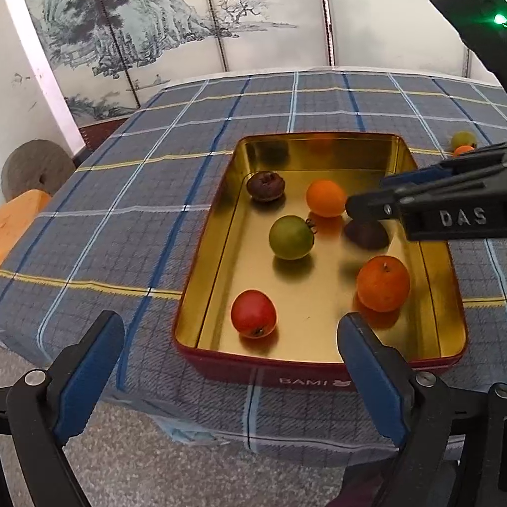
Q: If the robot picked up the orange cushion at <2, 229>, which horizontal direction would it need to carry it to reach the gold tin tray at <312, 292>?
A. right
B. left
A: A
Q: Where is the orange cushion at <2, 229> relative to the red tomato at <253, 316> in the image, left or right?
A. right
B. left
A: B
Q: If the dark fruit at <265, 186> is your reference, is the red tomato at <253, 316> up or down in this image?
A. up
B. down
A: B
Q: Looking at this image, is the orange cushion at <2, 229> placed to the right or the left of the dark fruit at <265, 186>?
A. left
B. right
A: A
Q: Would the gripper, opening to 0.02 m, be wide enough for the dark fruit at <265, 186>?
A. Yes
B. No
A: B
Q: Is the green tomato at <290, 233> broader than 0.02 m?
A. Yes
B. No
A: A
